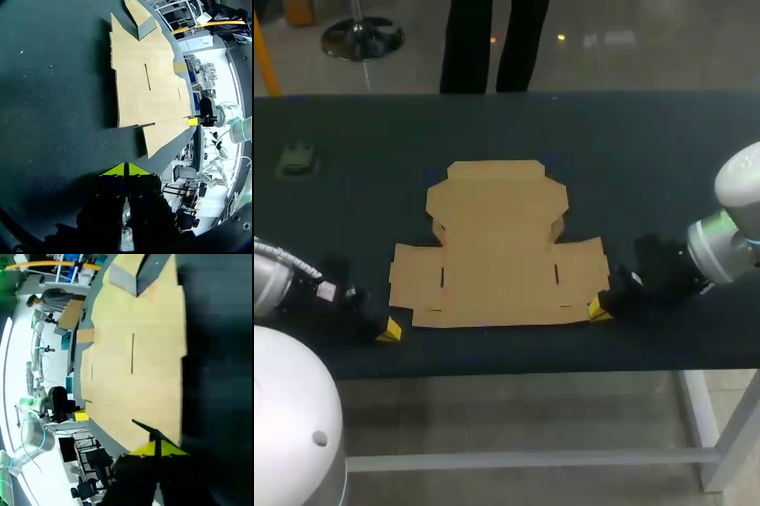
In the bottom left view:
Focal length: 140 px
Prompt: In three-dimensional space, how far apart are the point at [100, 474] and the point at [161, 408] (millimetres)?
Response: 2673 millimetres

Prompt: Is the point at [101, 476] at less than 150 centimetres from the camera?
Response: No

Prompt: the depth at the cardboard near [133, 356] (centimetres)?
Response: 14.1 centimetres

